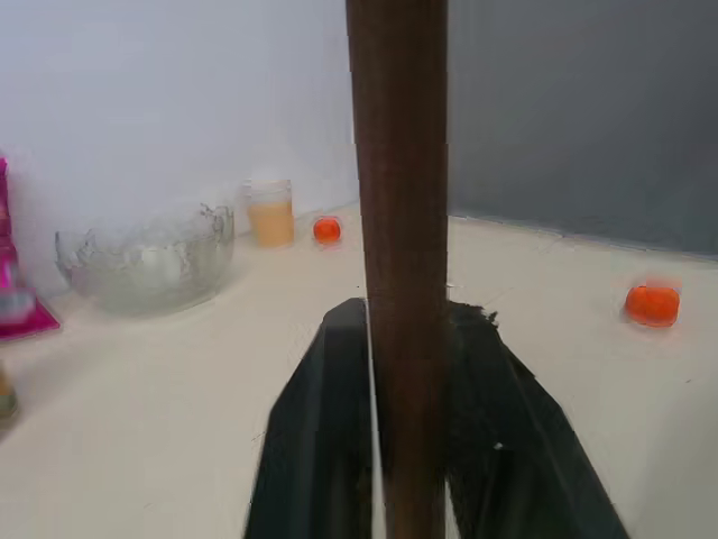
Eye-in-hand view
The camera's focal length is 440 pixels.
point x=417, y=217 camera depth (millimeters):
63
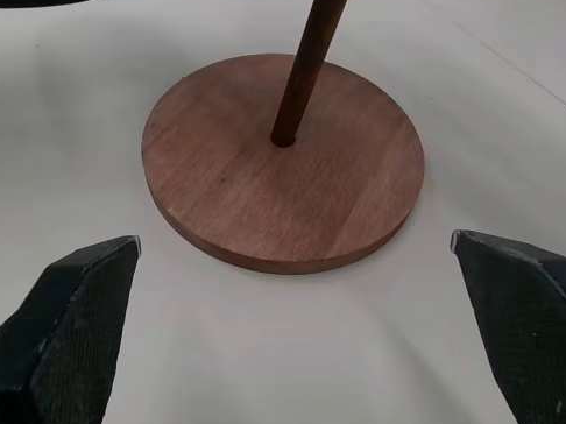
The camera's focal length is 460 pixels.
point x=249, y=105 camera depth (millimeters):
242
